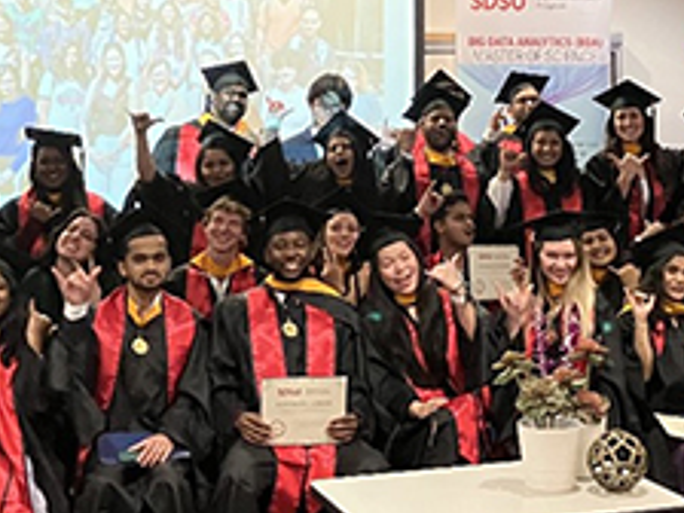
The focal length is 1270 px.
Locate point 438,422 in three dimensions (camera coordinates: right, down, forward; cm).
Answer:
(33, 56, 426)

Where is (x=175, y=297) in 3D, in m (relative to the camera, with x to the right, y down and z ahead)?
(-0.59, 0.15, 4.59)

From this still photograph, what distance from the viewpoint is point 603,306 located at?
4.58 metres

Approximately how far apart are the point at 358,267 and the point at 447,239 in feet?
2.23

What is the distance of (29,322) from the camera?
427 cm

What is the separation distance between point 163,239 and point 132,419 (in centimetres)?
62

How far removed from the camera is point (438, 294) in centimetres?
455

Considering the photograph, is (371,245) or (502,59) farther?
(502,59)

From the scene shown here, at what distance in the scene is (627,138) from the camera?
5854mm

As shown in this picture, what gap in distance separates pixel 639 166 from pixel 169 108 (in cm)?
280

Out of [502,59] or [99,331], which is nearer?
[99,331]

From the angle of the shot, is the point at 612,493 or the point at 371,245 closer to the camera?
the point at 612,493

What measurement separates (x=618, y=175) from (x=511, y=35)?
5.08 feet

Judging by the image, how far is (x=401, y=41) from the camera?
294 inches

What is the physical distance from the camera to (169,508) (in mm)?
4002

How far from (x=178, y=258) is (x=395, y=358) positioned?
143 cm

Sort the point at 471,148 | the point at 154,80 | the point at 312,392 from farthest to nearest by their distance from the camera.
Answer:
the point at 154,80 → the point at 471,148 → the point at 312,392

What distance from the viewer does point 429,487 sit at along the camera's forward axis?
2.99 metres

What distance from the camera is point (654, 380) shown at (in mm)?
4587

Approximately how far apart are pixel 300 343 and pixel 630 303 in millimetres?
1229

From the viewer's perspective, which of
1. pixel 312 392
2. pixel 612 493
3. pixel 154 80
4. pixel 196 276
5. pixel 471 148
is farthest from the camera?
pixel 154 80

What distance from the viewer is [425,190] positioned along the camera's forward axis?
568 centimetres

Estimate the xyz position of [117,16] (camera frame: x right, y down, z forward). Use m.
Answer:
(-1.26, -1.36, 7.24)
